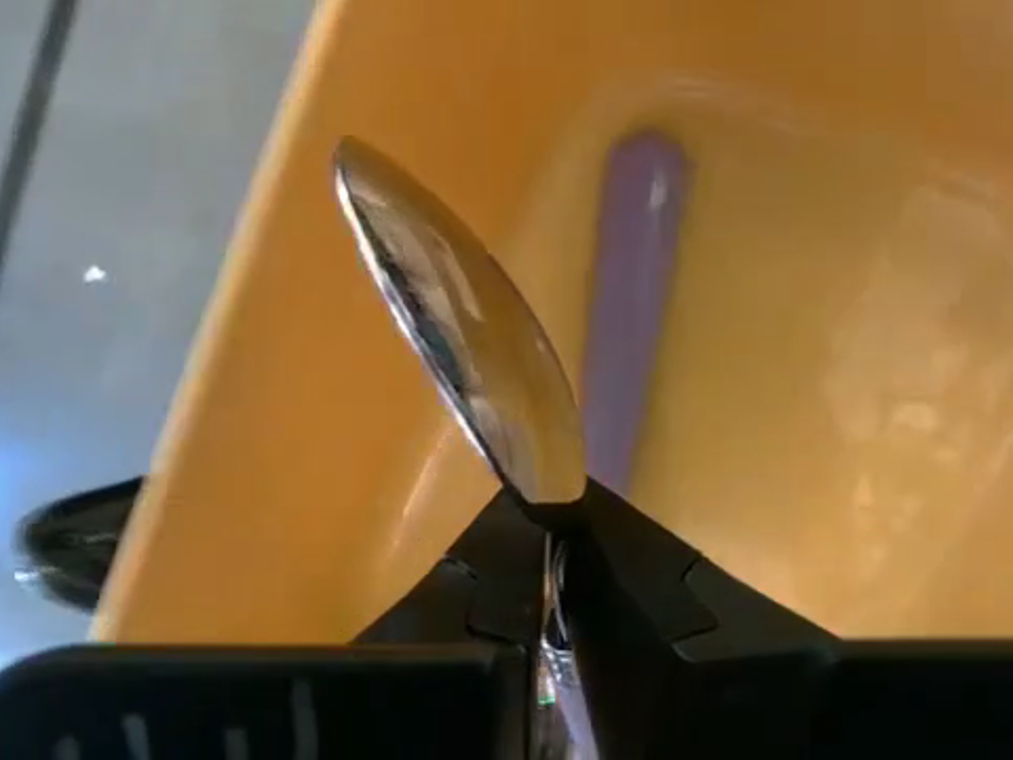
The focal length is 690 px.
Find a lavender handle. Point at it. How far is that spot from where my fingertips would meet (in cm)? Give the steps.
Where the fingertips would meet: pixel (555, 505), depth: about 11.0 cm
Lavender handle: pixel (625, 275), depth: about 14.9 cm
Forward = object depth - fingertip depth = 14.9 - 11.0 = 3.9 cm
Right of the fingertips: about 1.9 cm
Down from the fingertips: about -4.3 cm
Straight-line distance = sqrt(forward^2 + right^2 + down^2) = sqrt(3.9^2 + 1.9^2 + (-4.3)^2) = 6.1 cm
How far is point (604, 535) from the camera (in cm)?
8.1
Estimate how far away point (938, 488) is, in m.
0.140
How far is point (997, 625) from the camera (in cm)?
13.8
